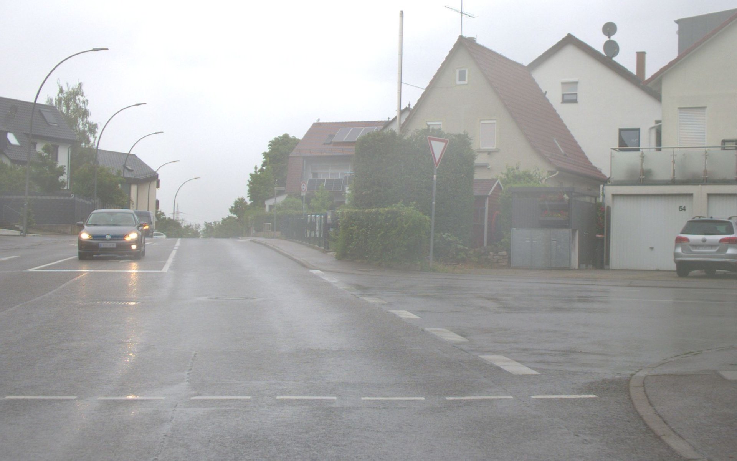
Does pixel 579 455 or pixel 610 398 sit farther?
pixel 610 398

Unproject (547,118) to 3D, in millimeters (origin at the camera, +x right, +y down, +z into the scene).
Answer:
(8912, -5198, 64418)

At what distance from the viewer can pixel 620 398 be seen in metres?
10.8

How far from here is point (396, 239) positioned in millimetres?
32623

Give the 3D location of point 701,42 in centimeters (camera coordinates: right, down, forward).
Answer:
(1152, -627, 4523)

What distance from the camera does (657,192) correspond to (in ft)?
126

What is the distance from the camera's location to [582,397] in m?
11.0

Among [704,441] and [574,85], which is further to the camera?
[574,85]

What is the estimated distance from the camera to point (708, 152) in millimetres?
38387

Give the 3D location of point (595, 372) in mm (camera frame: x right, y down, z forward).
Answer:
(2150, 1360, 12310)

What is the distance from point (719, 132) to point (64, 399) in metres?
35.9

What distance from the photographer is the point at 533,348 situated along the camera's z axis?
1455 centimetres

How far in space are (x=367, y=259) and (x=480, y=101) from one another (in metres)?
29.3

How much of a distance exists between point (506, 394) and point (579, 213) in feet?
84.9

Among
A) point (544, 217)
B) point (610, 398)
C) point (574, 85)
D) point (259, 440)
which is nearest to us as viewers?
point (259, 440)

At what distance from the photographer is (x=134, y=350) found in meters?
14.2

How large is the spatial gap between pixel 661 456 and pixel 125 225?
2990 centimetres

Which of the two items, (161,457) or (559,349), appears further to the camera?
(559,349)

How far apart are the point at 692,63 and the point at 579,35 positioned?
2900 centimetres

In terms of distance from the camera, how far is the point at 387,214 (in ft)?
108

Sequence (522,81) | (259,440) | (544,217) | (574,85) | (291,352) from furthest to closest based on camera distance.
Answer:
(574,85) → (522,81) → (544,217) → (291,352) → (259,440)

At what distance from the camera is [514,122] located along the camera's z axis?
60991mm

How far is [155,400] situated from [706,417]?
426 cm
